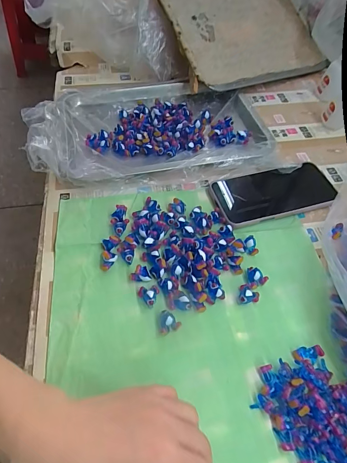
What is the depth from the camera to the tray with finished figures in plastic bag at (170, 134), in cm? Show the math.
Edges: (24, 147), (271, 134)
True span parallel to the image plane ≈ 36.9 cm
Apparent span = sqrt((271 - 24)^2 + (147 - 134)^2) = 247 px
Focal length ≈ 310 px
Distance = focal length * true span / apparent span = 310 * 36.9 / 247 = 46.3 cm
